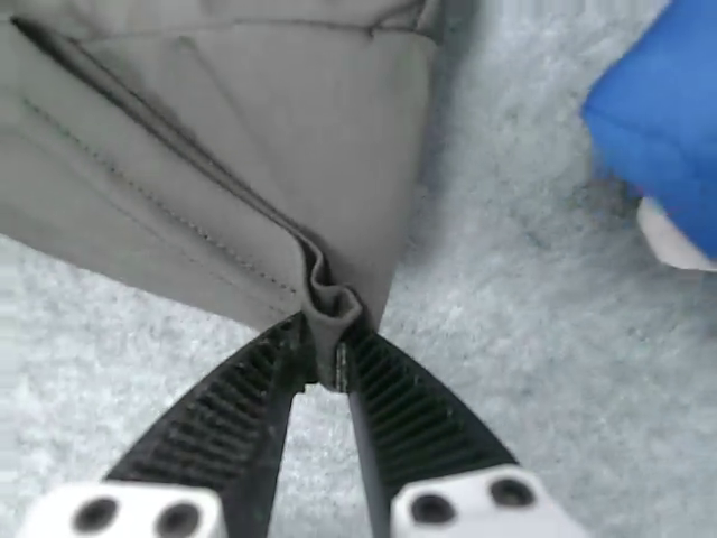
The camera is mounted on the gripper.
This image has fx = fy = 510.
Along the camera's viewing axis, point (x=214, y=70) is 13 cm out.
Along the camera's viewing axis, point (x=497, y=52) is 12 cm out.
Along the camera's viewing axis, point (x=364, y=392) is 11 cm out.
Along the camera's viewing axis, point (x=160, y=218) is 15 cm out.
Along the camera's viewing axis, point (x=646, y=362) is 16 cm out.
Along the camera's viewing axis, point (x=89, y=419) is 19 cm out.
